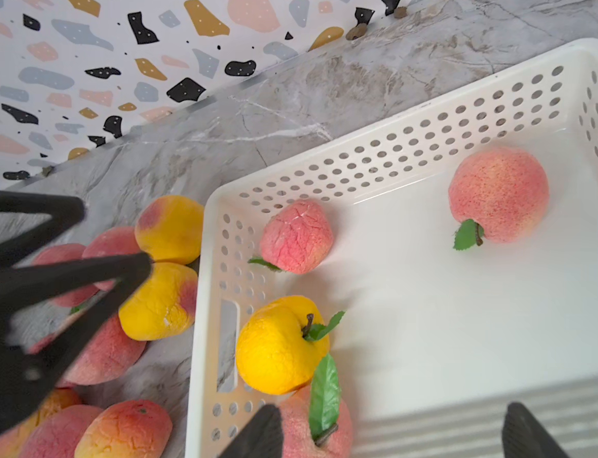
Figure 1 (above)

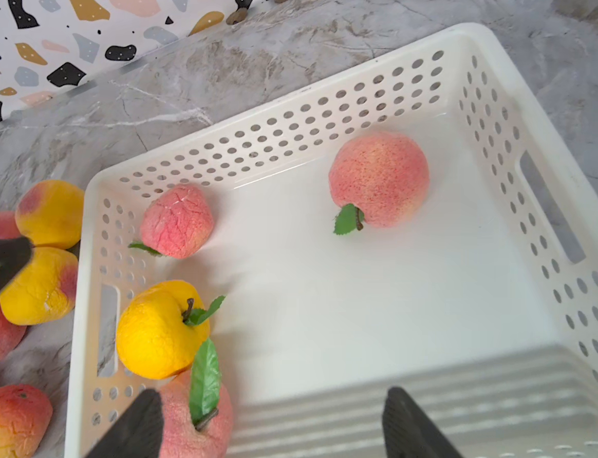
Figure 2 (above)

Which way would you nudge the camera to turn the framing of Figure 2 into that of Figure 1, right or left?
Left
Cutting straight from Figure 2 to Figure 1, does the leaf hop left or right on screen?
Right
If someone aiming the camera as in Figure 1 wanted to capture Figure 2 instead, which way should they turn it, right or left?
Right
